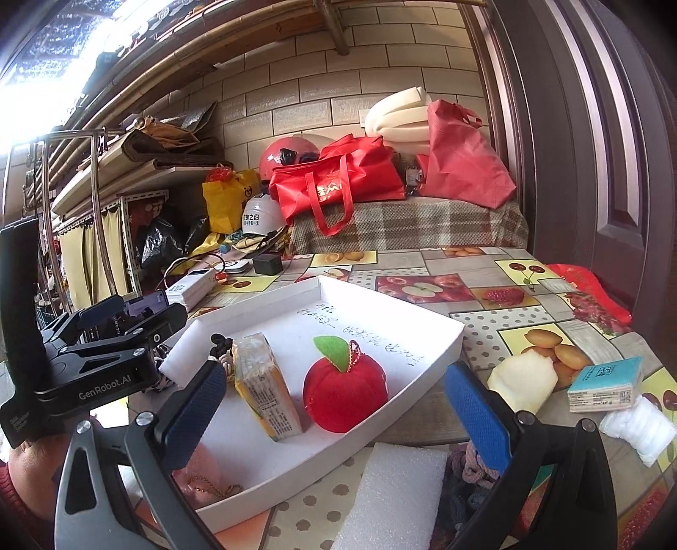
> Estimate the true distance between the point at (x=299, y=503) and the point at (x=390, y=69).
129.6 cm
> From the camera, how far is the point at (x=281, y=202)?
79.4 cm
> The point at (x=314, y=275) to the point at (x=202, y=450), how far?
44.5 cm
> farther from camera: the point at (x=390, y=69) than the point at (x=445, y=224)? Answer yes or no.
yes
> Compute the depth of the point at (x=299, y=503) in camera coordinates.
12.6 cm
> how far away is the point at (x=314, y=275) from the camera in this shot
56.1 cm
